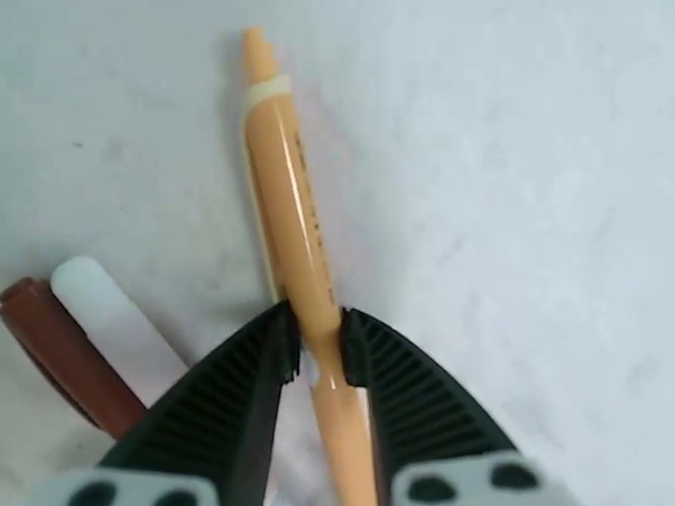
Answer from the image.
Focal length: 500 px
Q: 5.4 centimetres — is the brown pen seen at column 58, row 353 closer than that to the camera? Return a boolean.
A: False
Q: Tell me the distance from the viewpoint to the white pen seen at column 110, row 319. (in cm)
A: Approximately 13.1 centimetres
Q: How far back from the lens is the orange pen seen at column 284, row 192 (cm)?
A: Approximately 12.3 centimetres
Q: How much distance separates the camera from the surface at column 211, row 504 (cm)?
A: Approximately 7.2 centimetres
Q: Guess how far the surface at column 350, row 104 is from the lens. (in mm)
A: Approximately 126 millimetres
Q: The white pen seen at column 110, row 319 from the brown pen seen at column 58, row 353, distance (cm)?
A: Approximately 1.4 centimetres
